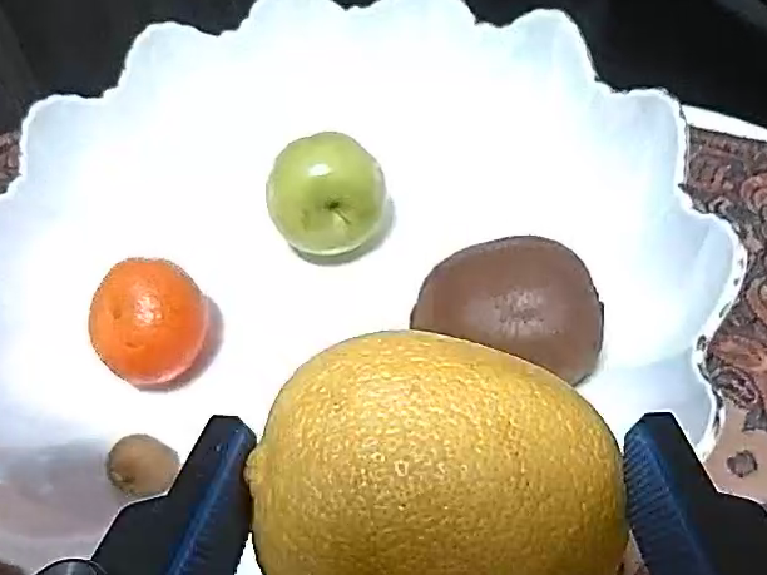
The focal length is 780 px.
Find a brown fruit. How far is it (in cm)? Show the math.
Position in the image: (523, 297)
Opposite edges: (435, 267), (603, 326)
Size in the image = √((603 − 435)² + (326 − 267)²) = 178 px
Physical size ≈ 5.8 cm
Depth = focal length × physical size / size in the image = 780 × 5.8 / 178 = 25.4 cm
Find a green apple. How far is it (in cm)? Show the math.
Position in the image: (327, 189)
Opposite edges: (312, 134), (340, 256)
Size in the image = √((340 − 312)² + (256 − 134)²) = 125 px
Physical size ≈ 4.8 cm
Depth = focal length × physical size / size in the image = 780 × 4.8 / 125 = 30.0 cm
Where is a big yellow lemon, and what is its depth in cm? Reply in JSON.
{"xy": [439, 495], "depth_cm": 9.6}
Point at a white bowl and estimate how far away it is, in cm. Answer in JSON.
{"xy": [494, 133], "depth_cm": 31.6}
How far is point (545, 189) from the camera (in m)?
0.30
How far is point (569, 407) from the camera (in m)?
0.11
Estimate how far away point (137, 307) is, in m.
0.26
